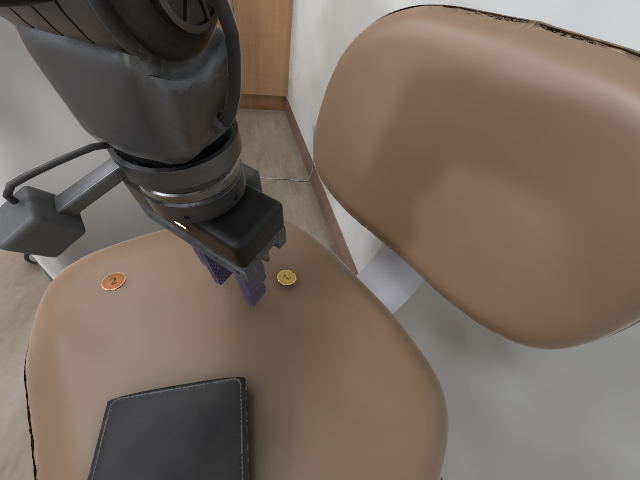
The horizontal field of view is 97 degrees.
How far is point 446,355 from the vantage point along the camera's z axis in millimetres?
577

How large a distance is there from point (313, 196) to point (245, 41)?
1125 millimetres

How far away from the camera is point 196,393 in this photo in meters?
0.243

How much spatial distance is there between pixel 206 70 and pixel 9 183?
0.319 ft

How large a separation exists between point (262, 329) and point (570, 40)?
36.1cm

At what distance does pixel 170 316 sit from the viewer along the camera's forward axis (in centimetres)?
30.7

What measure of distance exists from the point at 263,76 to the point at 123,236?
5.293ft

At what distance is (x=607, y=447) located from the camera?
0.323 meters

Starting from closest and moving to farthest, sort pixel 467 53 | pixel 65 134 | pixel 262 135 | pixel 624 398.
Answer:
pixel 467 53 < pixel 624 398 < pixel 65 134 < pixel 262 135

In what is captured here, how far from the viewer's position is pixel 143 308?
1.012ft

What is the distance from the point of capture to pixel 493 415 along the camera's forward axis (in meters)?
0.474

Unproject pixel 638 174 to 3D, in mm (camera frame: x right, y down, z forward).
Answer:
(198, -41, 175)

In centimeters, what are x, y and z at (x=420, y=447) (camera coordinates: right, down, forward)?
(9.0, 18.6, 25.3)

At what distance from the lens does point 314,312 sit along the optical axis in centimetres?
33.8

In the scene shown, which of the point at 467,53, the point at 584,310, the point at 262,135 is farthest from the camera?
the point at 262,135

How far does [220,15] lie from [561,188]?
0.242 meters

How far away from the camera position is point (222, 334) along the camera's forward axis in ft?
0.994

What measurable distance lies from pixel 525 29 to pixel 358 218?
23.5 centimetres

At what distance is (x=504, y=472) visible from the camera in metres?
0.460

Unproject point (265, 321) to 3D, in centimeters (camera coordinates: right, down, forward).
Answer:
(-6.2, 9.3, 32.0)

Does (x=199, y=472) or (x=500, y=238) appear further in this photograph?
(x=500, y=238)

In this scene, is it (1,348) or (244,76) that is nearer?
(1,348)
